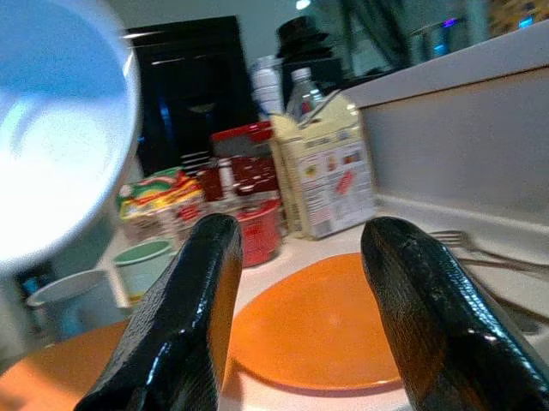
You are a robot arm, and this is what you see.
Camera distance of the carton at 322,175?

roughly 56.3 centimeters

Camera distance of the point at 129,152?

roughly 17.5 centimeters

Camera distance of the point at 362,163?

roughly 58.4 centimeters

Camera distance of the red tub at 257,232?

roughly 52.2 centimeters

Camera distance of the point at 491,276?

roughly 34.8 centimeters

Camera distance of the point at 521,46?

roughly 32.0 centimeters

